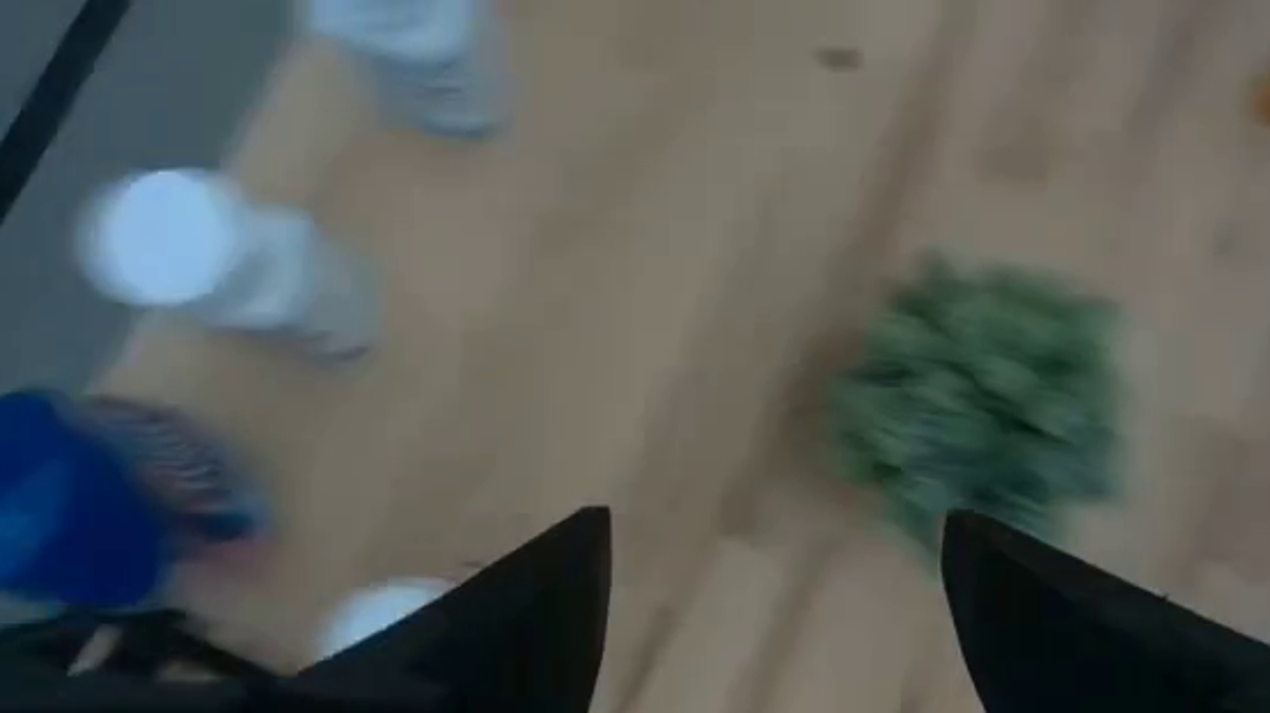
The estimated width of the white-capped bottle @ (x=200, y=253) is 37 mm.
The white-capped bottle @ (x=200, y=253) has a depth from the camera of 198 mm.
